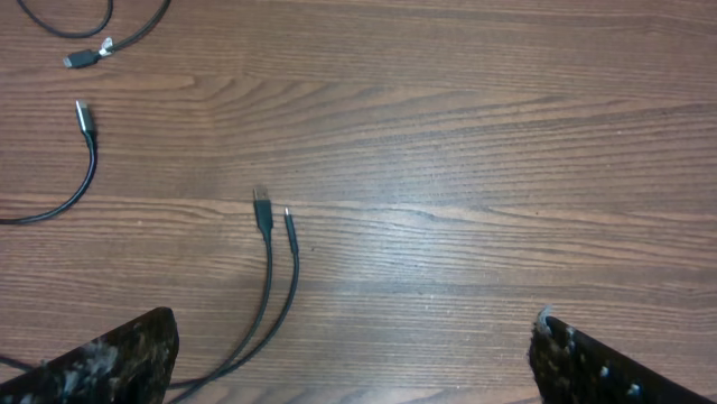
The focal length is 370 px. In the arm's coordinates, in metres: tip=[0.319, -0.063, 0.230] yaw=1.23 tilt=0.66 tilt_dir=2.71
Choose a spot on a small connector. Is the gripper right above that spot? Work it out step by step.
Small connector: at (262, 203)
Going straight down, the gripper lands at: (339, 294)
Gap right in the picture ≈ -0.072 m
Gap up in the picture ≈ 0.080 m
Picture right, in the arm's axes = (cos(yaw), sin(yaw)) = (cos(1.23), sin(1.23)) = (0.334, 0.942)
Picture up, in the arm's axes = (-sin(yaw), cos(yaw)) = (-0.942, 0.334)
Move = gap right · picture right + gap up · picture up = -0.072 · (0.334, 0.942) + 0.080 · (-0.942, 0.334) = (-0.099, -0.041) m
Target = tip + move = (0.319, -0.063) + (-0.099, -0.041) = (0.220, -0.104) m
Distance to move = √((-0.099)² + (-0.041)²) = 0.107 m
Lined up (within 0.02 m)? 0.107 ≥ 0.02, so no
